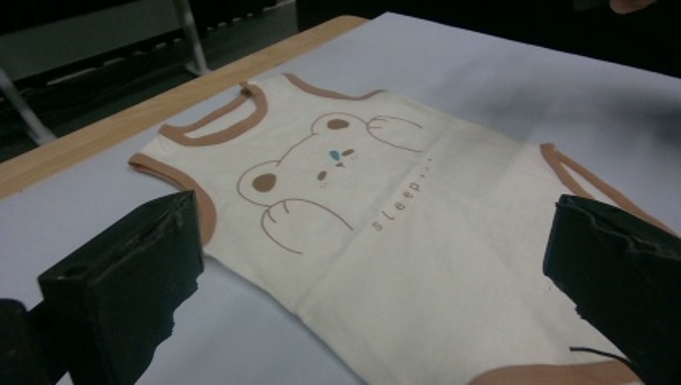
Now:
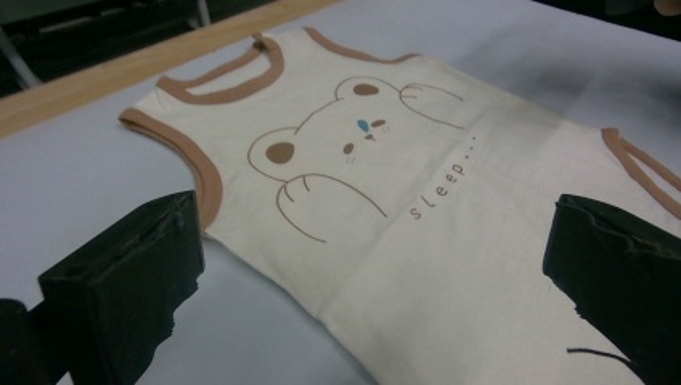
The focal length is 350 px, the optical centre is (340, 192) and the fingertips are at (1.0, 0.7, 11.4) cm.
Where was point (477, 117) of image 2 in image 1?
[433, 142]
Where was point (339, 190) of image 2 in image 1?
[314, 210]
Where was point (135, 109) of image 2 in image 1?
[142, 154]
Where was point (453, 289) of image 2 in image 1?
[407, 285]
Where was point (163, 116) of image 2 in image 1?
[165, 158]
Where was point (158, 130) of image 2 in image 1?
[161, 170]
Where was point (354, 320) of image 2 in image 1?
[323, 313]
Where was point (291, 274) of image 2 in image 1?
[273, 280]
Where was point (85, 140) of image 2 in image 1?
[101, 182]
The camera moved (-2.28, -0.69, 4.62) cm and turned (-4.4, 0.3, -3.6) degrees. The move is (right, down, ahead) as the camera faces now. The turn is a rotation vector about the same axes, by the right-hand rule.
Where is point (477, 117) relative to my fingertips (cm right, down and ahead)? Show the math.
Same point in image 1: (433, 142)
Lens distortion: small
Corrected for the turn = (433, 142) rotated by (4.4, -0.3, 3.6) degrees = (436, 120)
Parallax in x = 436 − 477 = -41 px
Pixels from centre = 436 − 340 = 96 px
Depth = (focal length × move right − pixels from centre × move ahead) ÷ parallax = (350 × (-2.28) − 96 × 4.62) ÷ (-41) = (-798 − 443.52) ÷ (-41) = -1241.52 ÷ (-41) = 30.3 cm
Right of the camera = (x − centre x) × depth ÷ focal length = (477 − 340) × 30.3 ÷ 350 = 11.9 cm
Down from the camera = (y − centre y) × depth ÷ focal length = (117 − 192) × 30.3 ÷ 350 = -6.5 cm
Offset = (right, down, depth) − fingertips = (11.9, -6.5, 30.3) − (1.0, 0.7, 11.4) = (10.9, -7.2, 18.9) cm
Between the fingers? no
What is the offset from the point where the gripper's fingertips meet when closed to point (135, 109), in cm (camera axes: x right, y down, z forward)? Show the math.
Same point in image 1: (142, 154)
Lens distortion: small
Corrected for the turn = (142, 154) rotated by (4.4, -0.3, 3.6) degrees = (141, 114)
Parallax in x = 141 − 135 = 6 px, too small to triangulate
Depth by eye ≈ 27.6 cm
Right of the camera = (x − centre x) × depth ÷ focal length = (135 − 340) × 27.6 ÷ 350 = -16.2 cm
Down from the camera = (y − centre y) × depth ÷ focal length = (109 − 192) × 27.6 ÷ 350 = -6.5 cm
Offset = (right, down, depth) − fingertips = (-16.2, -6.5, 27.6) − (1.0, 0.7, 11.4) = (-17.2, -7.2, 16.2) cm
Between the fingers? no
